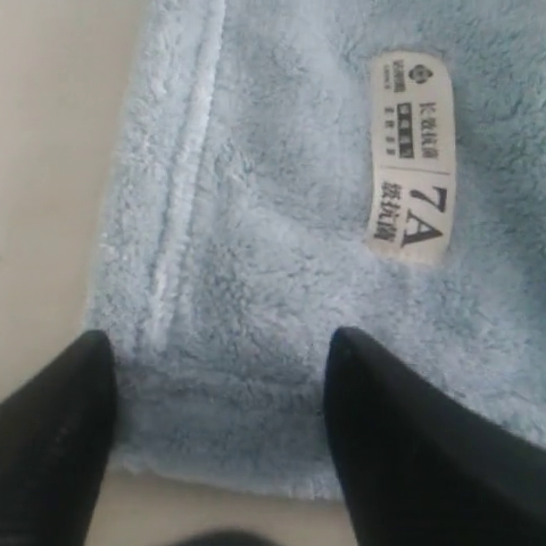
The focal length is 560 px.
What's the grasp width for the tag? Use a full sentence.
The true width of the tag is 2.1 centimeters.

What's the depth to the towel? Use a full sentence.
Relative to the camera, the towel sits at a depth of 13.0 centimeters.

Report the point-to-point distance between the stitched hem near (188, 171) and the towel near (289, 284). Use a full sentence.
The estimated distance from the towel to the stitched hem is 3.8 centimeters.

